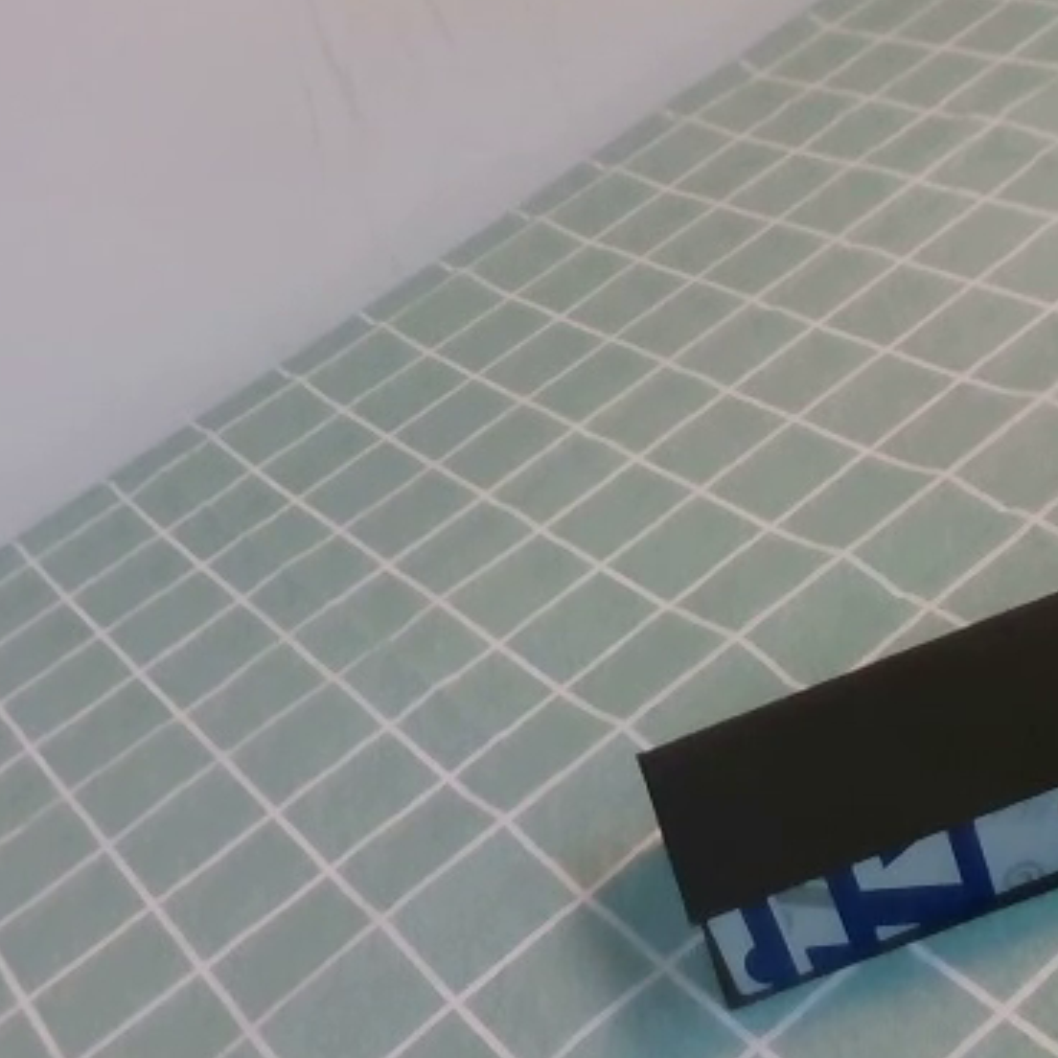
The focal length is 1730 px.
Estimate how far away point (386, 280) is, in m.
0.828
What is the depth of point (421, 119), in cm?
81.1
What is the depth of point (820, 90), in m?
0.839
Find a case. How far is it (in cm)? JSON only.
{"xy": [984, 743], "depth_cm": 44.7}
